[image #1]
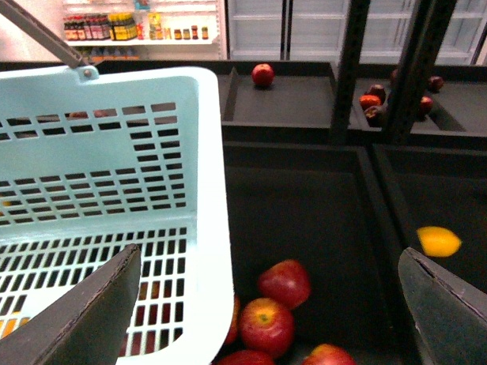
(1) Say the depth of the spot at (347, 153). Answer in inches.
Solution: 32.3 inches
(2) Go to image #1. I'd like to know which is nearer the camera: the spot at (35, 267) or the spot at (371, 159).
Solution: The spot at (35, 267)
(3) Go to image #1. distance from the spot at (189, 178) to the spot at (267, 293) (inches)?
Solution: 7.3 inches
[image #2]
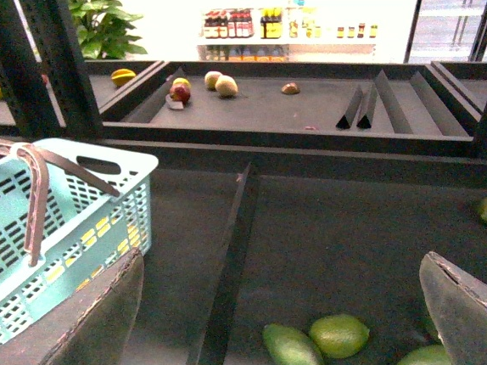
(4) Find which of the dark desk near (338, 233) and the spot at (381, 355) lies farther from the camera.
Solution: The dark desk near (338, 233)
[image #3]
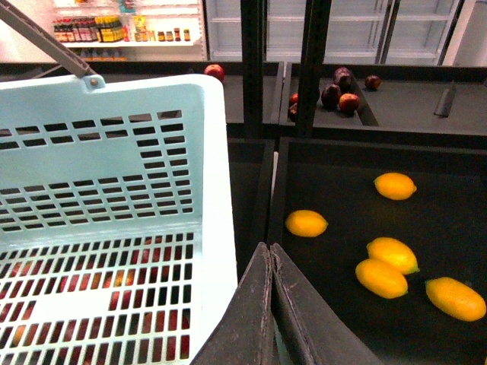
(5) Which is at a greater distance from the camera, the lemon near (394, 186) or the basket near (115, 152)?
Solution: The lemon
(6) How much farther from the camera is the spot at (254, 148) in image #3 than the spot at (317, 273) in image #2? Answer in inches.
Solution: 9.4 inches
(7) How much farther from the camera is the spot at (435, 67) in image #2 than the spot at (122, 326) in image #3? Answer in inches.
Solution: 39.6 inches
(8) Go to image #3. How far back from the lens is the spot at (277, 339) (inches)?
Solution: 3.3 inches
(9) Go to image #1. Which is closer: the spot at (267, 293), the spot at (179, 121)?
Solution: The spot at (179, 121)
